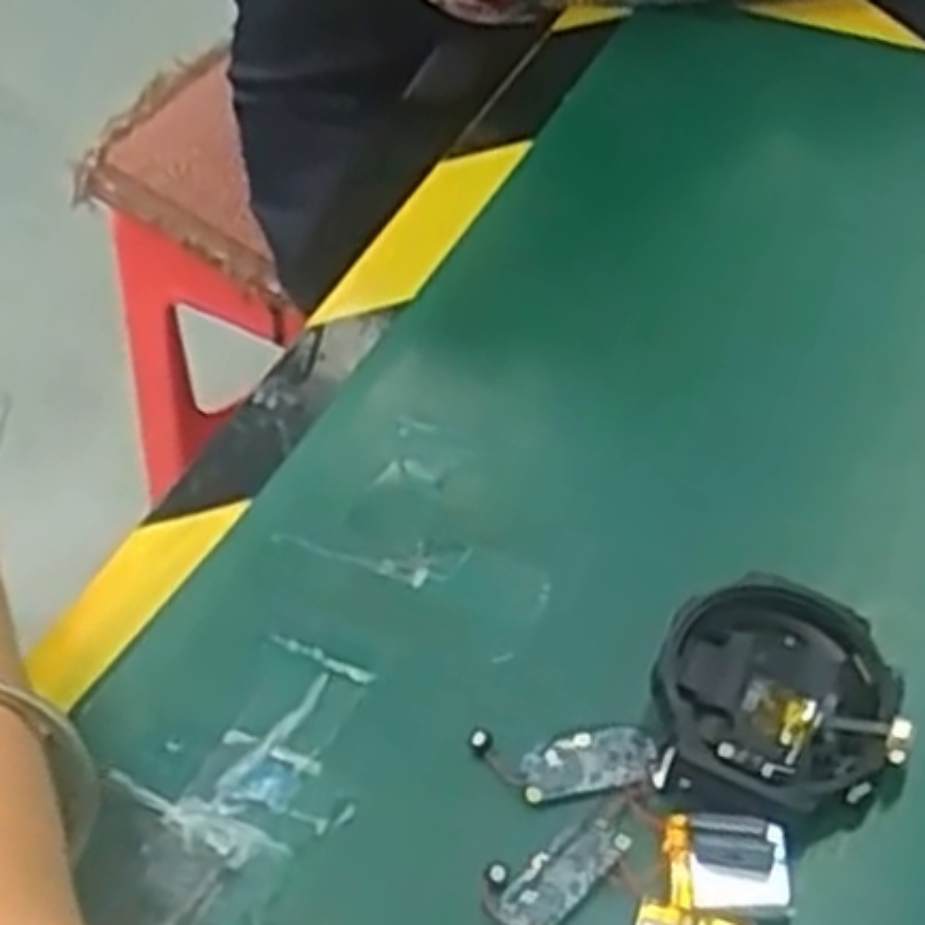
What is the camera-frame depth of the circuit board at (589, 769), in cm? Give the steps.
Opposite edges: (522, 772), (656, 745)
Physical span parallel to the image plane ~ 2.7 cm
Apparent span = sqrt((656 - 522)**2 + (772 - 745)**2) = 137 px
Focal length ~ 1470 px
Depth = focal length * physical span / apparent span = 1470 * 2.7 / 137 = 29.0 cm
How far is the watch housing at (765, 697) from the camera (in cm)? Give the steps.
Opposite edges: (650, 697), (903, 697)
Physical span parallel to the image plane ~ 5.1 cm
Apparent span = 903 - 650 = 253 px
Depth = focal length * physical span / apparent span = 1470 * 5.1 / 253 = 29.6 cm
